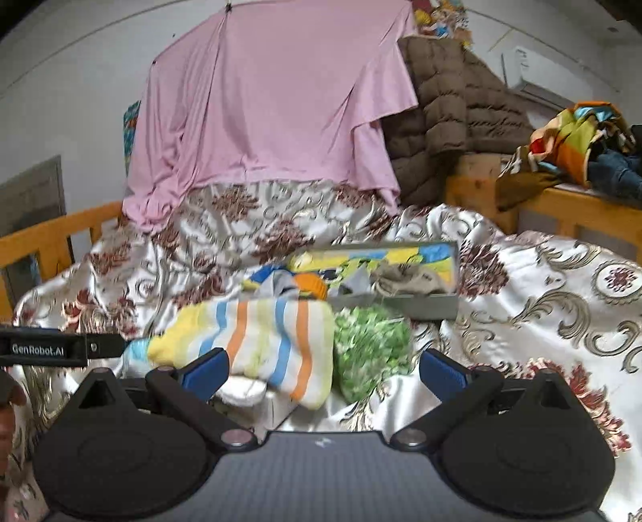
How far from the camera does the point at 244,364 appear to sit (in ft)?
0.792

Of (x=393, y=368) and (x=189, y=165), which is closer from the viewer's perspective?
(x=393, y=368)

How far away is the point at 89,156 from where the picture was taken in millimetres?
1097

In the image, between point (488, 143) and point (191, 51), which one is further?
point (191, 51)

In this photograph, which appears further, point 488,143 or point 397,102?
point 397,102

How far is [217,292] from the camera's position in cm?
54.4

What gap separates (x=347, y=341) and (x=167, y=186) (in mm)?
1062

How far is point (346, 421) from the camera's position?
25.8 centimetres

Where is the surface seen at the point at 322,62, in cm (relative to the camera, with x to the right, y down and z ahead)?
(-1.0, -95.0, 105.7)

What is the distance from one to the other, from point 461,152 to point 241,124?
0.853 m

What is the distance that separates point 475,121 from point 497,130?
0.081 metres

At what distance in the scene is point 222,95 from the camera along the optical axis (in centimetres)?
106.1

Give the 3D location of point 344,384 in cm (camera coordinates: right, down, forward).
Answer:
(2.0, 10.7, 28.9)

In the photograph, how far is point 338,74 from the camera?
1077 millimetres

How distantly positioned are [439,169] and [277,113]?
0.710 meters

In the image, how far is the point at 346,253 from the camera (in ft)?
2.200

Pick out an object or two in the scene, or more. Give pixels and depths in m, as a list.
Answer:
- brown quilted jacket (450,117): 0.708 m
- shallow grey box (421,305): 0.371 m
- pink sheet (273,105): 1.089 m
- green patterned cloth (369,341): 0.306 m

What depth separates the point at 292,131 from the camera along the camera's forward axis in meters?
1.132
